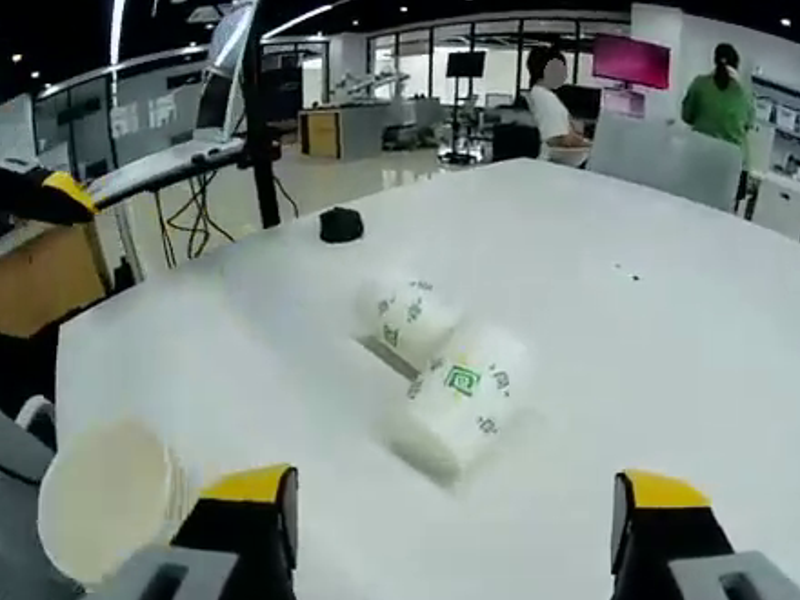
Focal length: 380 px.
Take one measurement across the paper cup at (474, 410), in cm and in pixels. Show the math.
Real size ≈ 5.7 cm
Endpoints: (426, 369), (503, 434)
Size in pixels = √((503 - 426)² + (434 - 369)²) = 101 px
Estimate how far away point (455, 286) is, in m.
0.412
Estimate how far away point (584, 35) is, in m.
4.324
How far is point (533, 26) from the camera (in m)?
4.545
